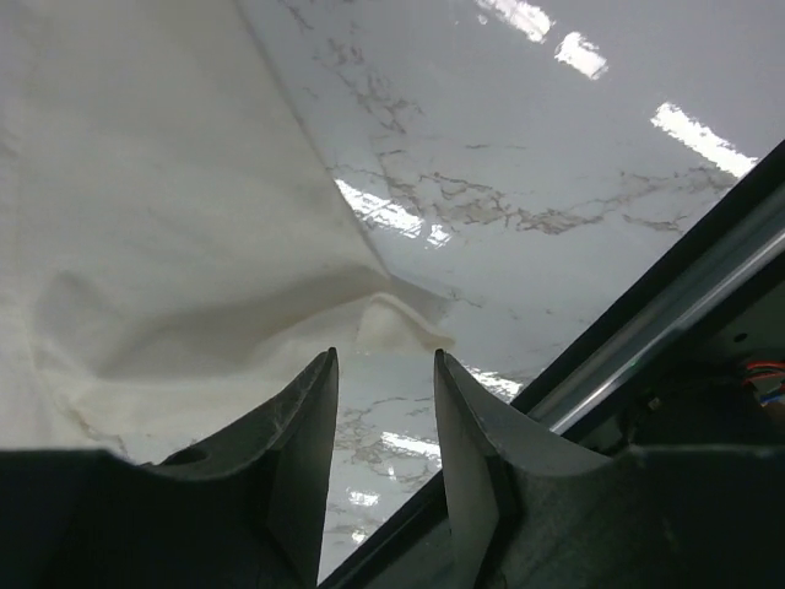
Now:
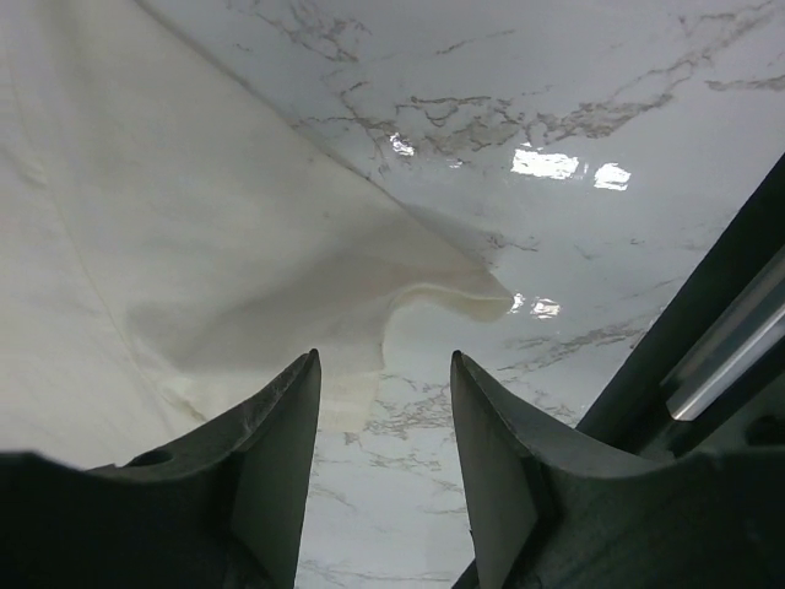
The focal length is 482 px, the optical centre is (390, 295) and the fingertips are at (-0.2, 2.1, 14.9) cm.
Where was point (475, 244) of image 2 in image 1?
[437, 295]
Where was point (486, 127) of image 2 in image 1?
[481, 208]
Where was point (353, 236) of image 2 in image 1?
[338, 270]
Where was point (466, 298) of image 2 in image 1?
[425, 331]
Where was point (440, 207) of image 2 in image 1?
[422, 261]
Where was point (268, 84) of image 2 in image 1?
[320, 127]
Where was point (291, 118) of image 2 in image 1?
[328, 161]
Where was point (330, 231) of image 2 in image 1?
[319, 262]
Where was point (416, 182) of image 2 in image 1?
[411, 237]
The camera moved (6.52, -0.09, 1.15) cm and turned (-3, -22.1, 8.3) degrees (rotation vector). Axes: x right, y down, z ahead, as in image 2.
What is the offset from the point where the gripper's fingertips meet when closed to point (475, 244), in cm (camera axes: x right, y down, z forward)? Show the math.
Match in image 1: (437, 295)
Lens distortion: small
Without the rotation = (437, 295) rotated by (3, 22.1, -8.3) degrees = (640, 246)
Shift in x = 640 - 475 = 165 px
Pixels from centre = 640 - 390 = 250 px
Depth = (focal length × move right - pixels from centre × move ahead) / shift = (482 × 6.52 - 250 × 1.15) / 165 = (3142.64 - 287.5) / 165 = 2855.14 / 165 = 17.3 cm
Right of the camera = (x - centre x) × depth / focal length = (475 - 390) × 17.3 / 482 = 3.1 cm
Down from the camera = (y - centre y) × depth / focal length = (244 - 295) × 17.3 / 482 = -1.8 cm
Offset = (right, down, depth) - fingertips = (3.1, -1.8, 17.3) - (-0.2, 2.1, 14.9) = (3.3, -3.9, 2.4) cm
Between the fingers? no
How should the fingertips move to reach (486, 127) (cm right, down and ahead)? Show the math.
Match in image 1: (481, 208)
Lens distortion: small
Without the rotation = (481, 208) rotated by (3, 22.1, -8.3) degrees = (683, 135)
Shift in x = 683 - 486 = 197 px
Pixels from centre = 683 - 390 = 293 px
Depth = (focal length × move right - pixels from centre × move ahead) / shift = (482 × 6.52 - 293 × 1.15) / 197 = (3142.64 - 336.95) / 197 = 2805.69 / 197 = 14.2 cm
Right of the camera = (x - centre x) × depth / focal length = (486 - 390) × 14.2 / 482 = 2.8 cm
Down from the camera = (y - centre y) × depth / focal length = (127 - 295) × 14.2 / 482 = -4.9 cm
Offset = (right, down, depth) - fingertips = (2.8, -4.9, 14.2) - (-0.2, 2.1, 14.9) = (3.0, -7.0, -0.7) cm
Between the fingers? no
